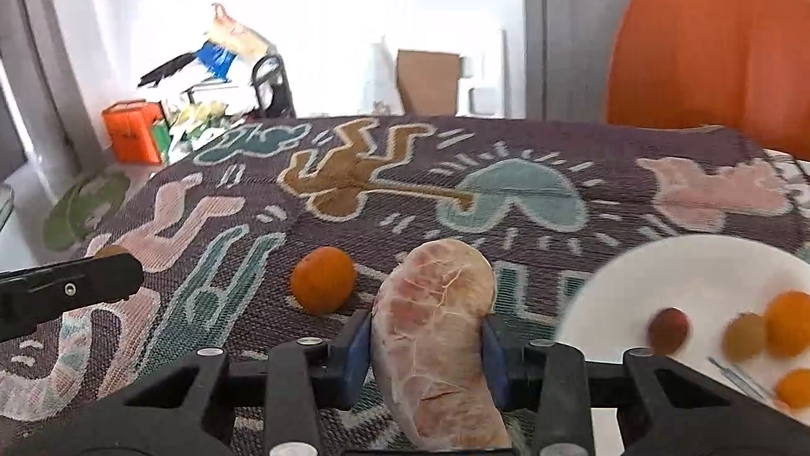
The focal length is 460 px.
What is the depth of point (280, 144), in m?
0.49
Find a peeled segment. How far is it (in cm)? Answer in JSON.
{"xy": [432, 306], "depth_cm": 11.8}
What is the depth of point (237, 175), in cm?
43.6
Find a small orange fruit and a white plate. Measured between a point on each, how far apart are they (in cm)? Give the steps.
Small orange fruit: pixel (322, 281), depth ~ 26.8 cm
White plate: pixel (717, 278), depth ~ 23.7 cm
Offset across the image ~ 23.7 cm
Depth offset = 26.8 - 23.7 = 3.1 cm
Straight-line distance = sqrt(offset across the image**2 + depth offset**2) = sqrt(23.7**2 + 3.1**2) = 23.9 cm
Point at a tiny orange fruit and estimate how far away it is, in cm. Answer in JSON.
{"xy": [799, 387], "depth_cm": 16.9}
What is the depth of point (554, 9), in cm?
144.4
